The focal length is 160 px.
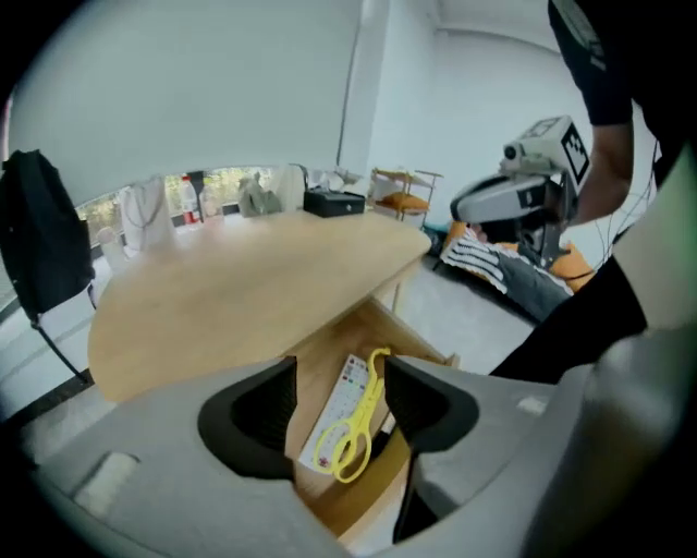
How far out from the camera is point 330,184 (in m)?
0.977

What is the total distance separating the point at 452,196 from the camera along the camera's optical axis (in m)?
1.510

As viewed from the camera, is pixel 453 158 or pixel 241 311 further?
pixel 453 158

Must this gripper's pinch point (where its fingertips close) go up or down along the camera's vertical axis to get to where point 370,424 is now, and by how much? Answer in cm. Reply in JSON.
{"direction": "down", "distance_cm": 17.8}

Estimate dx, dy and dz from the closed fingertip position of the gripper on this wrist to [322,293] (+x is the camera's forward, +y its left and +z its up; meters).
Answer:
(0.144, 0.043, 0.027)

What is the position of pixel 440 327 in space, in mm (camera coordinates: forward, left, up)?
(846, -545, -291)

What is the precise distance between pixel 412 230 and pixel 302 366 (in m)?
0.633

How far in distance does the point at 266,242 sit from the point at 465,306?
49.57 inches

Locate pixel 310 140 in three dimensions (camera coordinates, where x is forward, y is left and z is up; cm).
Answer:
(82.3, 20.8, 83.2)

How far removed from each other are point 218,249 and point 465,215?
45.1 centimetres

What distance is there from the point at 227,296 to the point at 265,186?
0.802 meters

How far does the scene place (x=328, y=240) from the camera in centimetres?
42.8

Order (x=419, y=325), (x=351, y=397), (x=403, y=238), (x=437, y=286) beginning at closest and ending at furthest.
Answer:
(x=351, y=397) → (x=403, y=238) → (x=419, y=325) → (x=437, y=286)

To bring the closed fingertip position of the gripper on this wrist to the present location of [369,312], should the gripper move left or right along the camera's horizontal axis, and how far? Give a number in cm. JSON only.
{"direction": "right", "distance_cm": 4.3}

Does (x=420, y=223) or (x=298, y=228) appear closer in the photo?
(x=298, y=228)

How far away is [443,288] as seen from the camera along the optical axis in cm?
115.6

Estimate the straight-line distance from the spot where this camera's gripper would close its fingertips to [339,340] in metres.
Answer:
0.217

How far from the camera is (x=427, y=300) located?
1026mm

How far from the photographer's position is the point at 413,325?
0.839 m

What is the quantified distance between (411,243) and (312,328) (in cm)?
43.3

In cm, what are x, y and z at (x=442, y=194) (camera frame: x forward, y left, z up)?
(155.0, -107.1, 90.5)

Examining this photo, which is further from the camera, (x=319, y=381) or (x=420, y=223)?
(x=420, y=223)

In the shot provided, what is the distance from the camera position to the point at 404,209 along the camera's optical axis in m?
1.036

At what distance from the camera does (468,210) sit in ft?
0.443

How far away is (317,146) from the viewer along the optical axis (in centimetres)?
88.4

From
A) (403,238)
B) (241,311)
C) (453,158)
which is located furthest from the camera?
(453,158)

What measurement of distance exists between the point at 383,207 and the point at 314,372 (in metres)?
1.136
